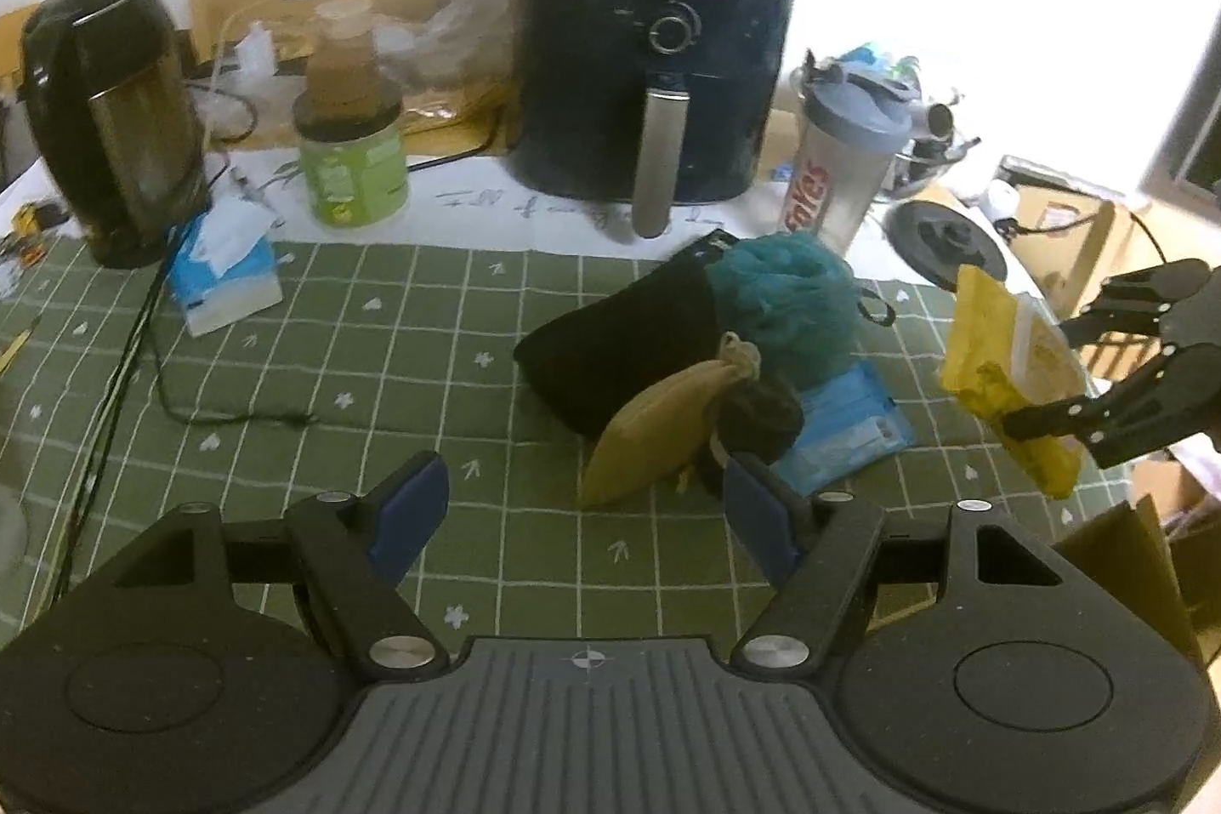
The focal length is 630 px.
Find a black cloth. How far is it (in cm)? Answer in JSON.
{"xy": [594, 356], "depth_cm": 34.8}
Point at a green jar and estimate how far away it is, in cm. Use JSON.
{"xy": [354, 165], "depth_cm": 47.1}
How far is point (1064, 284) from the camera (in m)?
0.576
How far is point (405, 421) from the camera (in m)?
0.400
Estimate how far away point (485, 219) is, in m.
0.549
